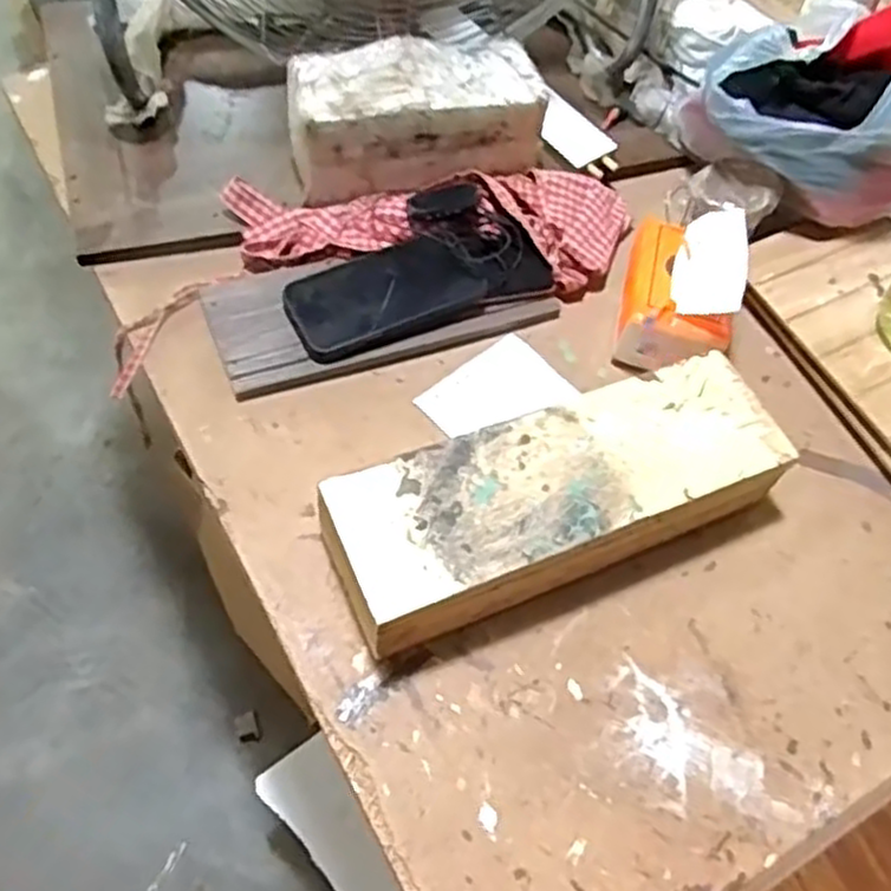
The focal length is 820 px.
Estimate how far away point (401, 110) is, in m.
0.720
